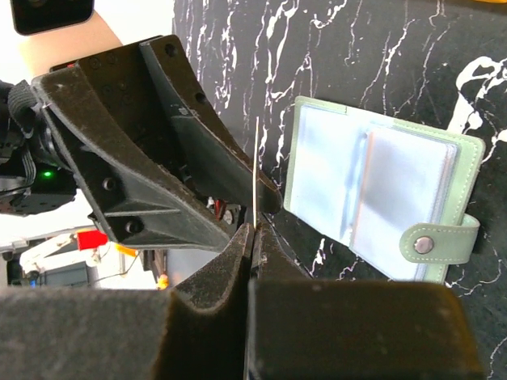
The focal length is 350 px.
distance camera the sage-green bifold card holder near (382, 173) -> Maybe 22.4 cm.
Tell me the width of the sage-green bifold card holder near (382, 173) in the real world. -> Around 9.8 cm across.
